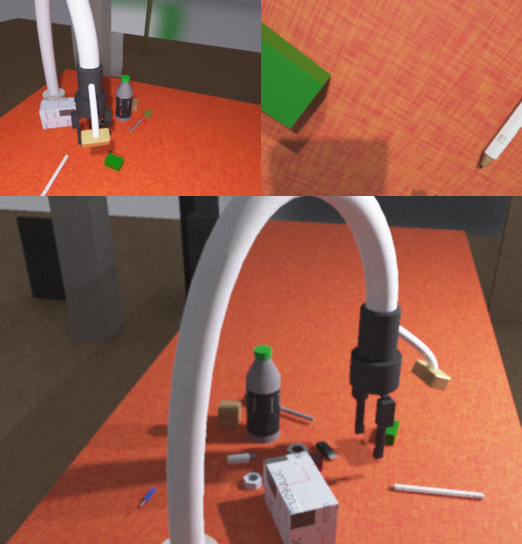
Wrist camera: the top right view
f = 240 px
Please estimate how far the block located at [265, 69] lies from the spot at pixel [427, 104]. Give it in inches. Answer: approximately 3.6 inches
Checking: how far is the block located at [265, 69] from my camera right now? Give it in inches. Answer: approximately 4.4 inches
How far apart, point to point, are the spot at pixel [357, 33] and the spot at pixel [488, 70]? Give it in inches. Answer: approximately 3.1 inches
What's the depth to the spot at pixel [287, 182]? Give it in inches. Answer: approximately 6.2 inches
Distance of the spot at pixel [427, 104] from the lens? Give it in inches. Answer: approximately 5.8 inches
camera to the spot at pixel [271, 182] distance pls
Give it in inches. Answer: approximately 6.2 inches
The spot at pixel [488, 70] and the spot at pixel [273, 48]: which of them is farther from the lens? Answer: the spot at pixel [488, 70]
